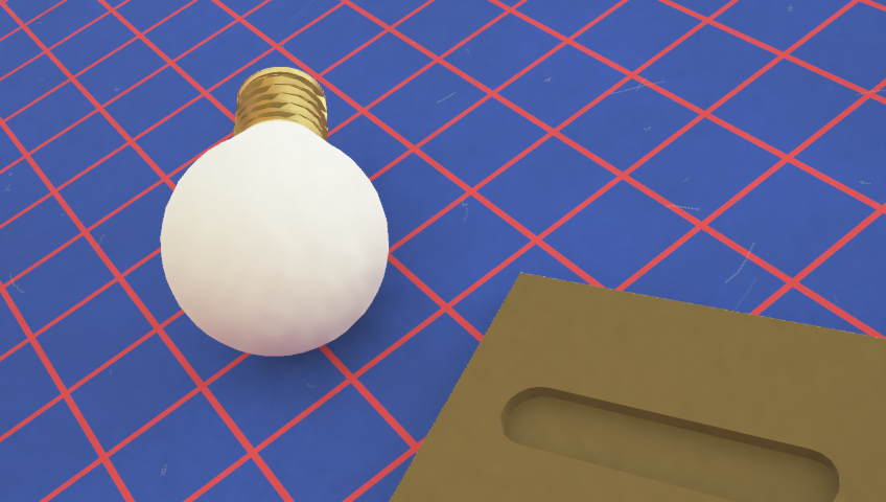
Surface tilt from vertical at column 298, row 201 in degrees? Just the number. 48
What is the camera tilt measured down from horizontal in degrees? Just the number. 42
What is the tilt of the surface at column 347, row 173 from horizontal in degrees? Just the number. 61
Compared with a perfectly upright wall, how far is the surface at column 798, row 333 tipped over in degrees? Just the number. 90
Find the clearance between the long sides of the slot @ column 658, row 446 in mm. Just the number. 16
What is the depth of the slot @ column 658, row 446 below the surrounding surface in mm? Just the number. 4
